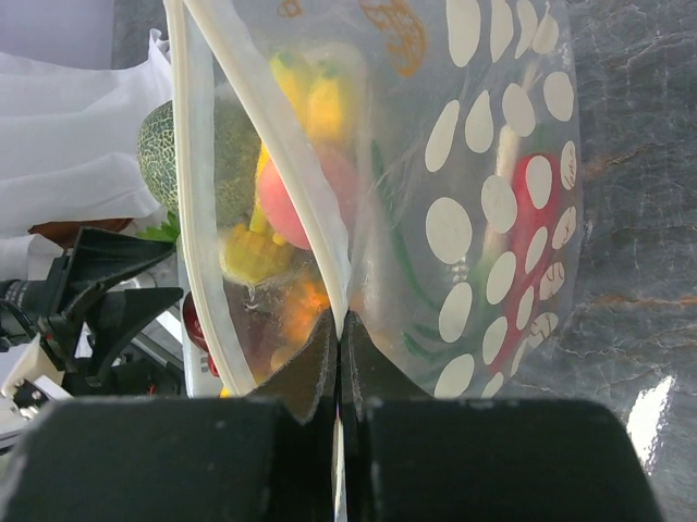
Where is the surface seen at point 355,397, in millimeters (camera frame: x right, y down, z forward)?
(2, 25, 77)

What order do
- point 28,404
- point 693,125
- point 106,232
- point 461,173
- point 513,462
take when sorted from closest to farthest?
point 513,462
point 461,173
point 693,125
point 28,404
point 106,232

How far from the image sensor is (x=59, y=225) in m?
0.461

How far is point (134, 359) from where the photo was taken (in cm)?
75.3

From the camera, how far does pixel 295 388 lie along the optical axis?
8.2cm

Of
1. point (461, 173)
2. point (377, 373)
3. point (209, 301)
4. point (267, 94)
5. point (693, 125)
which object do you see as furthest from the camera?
point (693, 125)

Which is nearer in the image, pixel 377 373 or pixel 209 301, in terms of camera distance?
pixel 377 373

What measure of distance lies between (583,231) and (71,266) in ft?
1.343

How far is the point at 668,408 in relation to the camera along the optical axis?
297mm

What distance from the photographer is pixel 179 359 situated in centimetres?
69.0

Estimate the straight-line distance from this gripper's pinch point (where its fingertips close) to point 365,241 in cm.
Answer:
3.1

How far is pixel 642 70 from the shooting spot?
0.296 meters

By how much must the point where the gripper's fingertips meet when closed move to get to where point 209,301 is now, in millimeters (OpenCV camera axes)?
(-49, -6, 9)

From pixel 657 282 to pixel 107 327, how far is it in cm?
46.7

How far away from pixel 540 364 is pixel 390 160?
26.2 cm

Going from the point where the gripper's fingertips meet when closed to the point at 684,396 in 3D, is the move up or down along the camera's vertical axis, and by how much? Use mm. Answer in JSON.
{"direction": "down", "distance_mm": 72}

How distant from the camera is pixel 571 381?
1.096 feet

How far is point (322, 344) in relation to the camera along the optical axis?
10.9 centimetres

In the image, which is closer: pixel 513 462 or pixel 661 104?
pixel 513 462

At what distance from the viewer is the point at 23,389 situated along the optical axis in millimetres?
317

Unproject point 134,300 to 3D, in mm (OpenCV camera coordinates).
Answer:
(-217, 40, 434)

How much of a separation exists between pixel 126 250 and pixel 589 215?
394 mm

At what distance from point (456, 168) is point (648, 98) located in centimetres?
20.4

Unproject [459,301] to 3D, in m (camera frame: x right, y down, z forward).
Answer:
(0.052, 0.019, 0.198)

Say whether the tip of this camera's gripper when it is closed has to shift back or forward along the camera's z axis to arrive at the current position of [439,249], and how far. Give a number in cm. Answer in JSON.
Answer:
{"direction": "forward", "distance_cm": 3.7}

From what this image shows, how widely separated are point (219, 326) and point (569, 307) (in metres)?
0.276

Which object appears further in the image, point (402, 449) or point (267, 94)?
point (267, 94)
